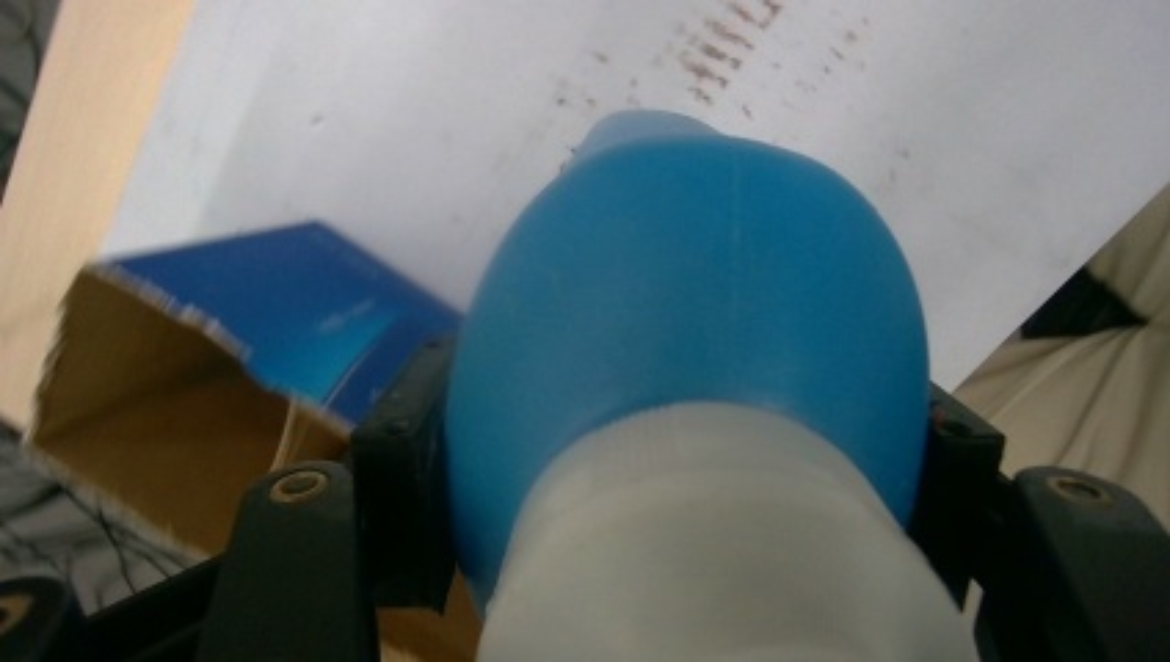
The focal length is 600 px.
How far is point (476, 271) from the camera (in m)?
0.375
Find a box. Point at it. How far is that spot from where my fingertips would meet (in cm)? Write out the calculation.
Where the fingertips would meet: at (636, 371), depth ≈ 11.4 cm
Box: at (238, 337), depth ≈ 24.5 cm
Ahead = object depth - fingertip depth = 24.5 - 11.4 = 13.1 cm
Right of the fingertips ≈ -15.2 cm
Down from the fingertips ≈ -0.5 cm
Distance = sqrt(ahead^2 + right^2 + down^2) = sqrt(13.1^2 + (-15.2)^2 + (-0.5)^2) = 20.1 cm
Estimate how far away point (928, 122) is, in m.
0.323
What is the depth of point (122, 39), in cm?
35.4
